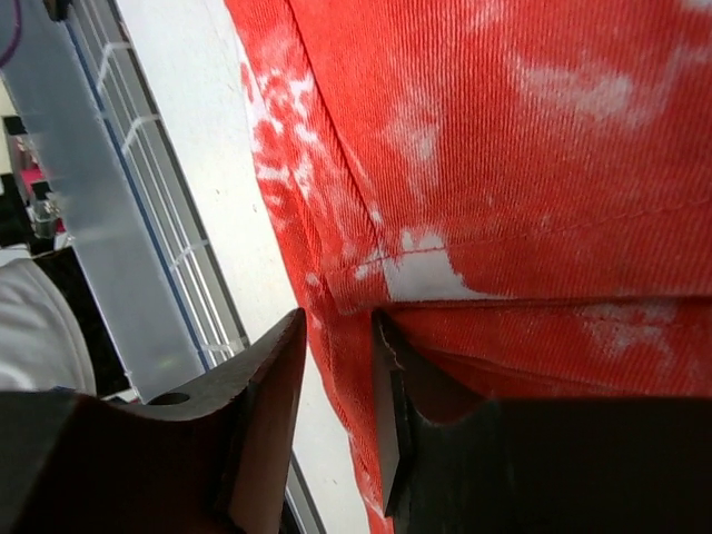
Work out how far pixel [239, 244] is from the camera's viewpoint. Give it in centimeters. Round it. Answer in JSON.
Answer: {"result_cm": 23}
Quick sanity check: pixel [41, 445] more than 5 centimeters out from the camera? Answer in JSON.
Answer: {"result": false}
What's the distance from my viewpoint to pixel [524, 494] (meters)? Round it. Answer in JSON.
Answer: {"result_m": 0.03}
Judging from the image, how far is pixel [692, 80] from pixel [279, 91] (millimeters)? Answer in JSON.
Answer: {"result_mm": 99}
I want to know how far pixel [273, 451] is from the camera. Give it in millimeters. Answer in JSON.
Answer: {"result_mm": 95}
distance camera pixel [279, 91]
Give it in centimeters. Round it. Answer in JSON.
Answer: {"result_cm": 13}
